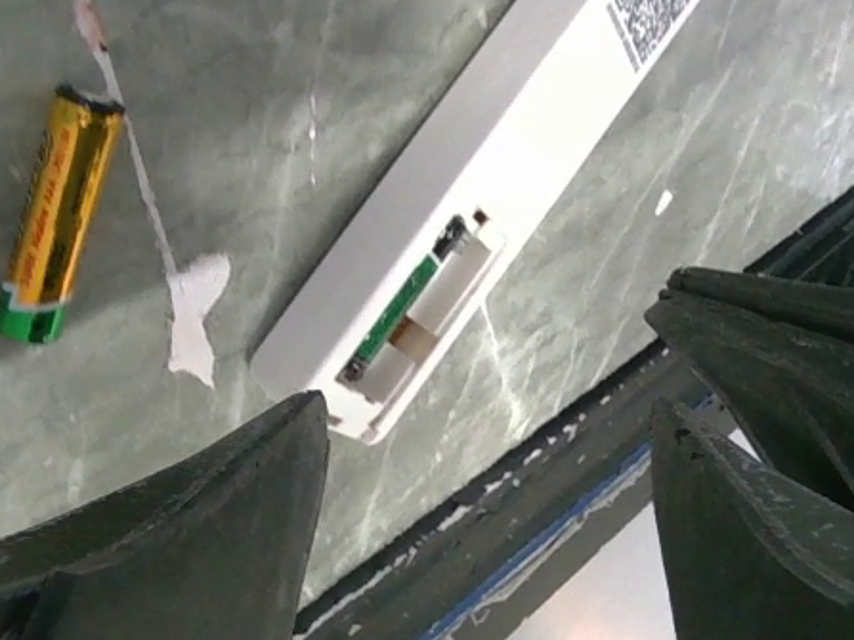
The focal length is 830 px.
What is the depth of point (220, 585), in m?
0.10
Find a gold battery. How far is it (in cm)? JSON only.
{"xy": [85, 119], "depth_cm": 12.6}
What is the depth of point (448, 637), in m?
0.33
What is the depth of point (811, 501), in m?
0.10
